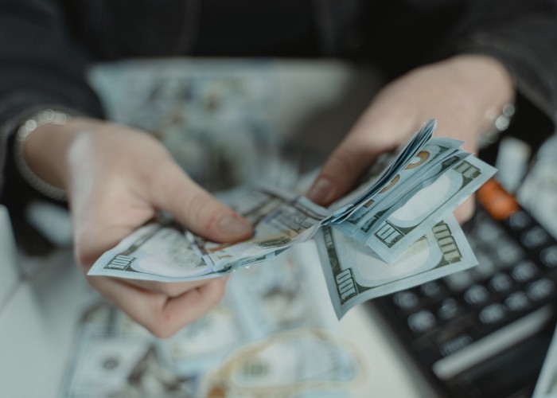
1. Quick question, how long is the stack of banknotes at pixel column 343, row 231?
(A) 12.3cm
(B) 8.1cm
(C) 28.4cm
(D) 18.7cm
D
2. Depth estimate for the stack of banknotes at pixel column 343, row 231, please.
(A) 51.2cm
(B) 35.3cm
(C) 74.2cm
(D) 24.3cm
B
